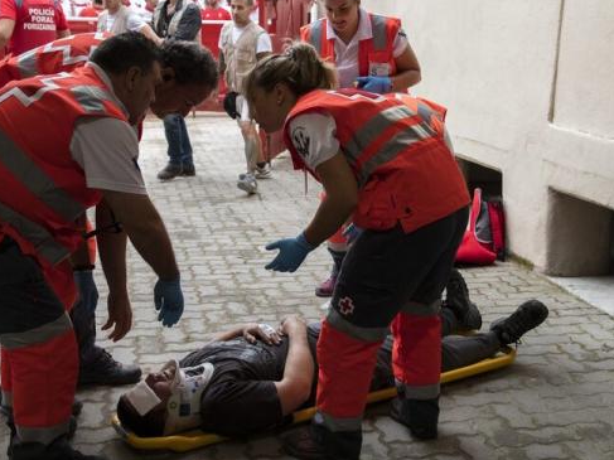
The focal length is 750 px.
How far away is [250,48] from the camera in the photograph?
7620mm

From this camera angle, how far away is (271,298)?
14.6 feet

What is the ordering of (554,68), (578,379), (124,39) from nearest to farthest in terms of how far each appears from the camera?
(124,39) < (578,379) < (554,68)

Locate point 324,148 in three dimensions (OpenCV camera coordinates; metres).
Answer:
(0.05, -0.26, 2.34)

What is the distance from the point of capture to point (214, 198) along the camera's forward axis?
7.10 m

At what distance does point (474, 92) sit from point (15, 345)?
4.20 m

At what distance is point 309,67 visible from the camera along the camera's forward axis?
2.54 metres

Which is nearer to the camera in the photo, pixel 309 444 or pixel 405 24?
pixel 309 444

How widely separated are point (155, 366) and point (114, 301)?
0.95m

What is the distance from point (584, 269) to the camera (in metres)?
4.83

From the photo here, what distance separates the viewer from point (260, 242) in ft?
18.6

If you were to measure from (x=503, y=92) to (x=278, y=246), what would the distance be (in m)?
3.17

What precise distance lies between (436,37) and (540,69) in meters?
1.73

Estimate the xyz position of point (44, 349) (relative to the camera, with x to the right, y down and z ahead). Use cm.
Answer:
(-82, 37, 233)

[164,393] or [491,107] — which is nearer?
[164,393]

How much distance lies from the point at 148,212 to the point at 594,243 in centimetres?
349

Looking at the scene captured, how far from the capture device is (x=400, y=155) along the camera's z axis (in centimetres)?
243

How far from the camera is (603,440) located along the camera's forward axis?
290 centimetres

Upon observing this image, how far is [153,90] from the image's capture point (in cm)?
236

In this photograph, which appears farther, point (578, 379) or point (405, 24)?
point (405, 24)

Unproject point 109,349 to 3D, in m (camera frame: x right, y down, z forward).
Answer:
(-0.97, 0.59, 3.67)

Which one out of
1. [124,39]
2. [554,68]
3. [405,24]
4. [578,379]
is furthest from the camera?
[405,24]

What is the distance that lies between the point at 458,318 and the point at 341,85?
1.40 metres
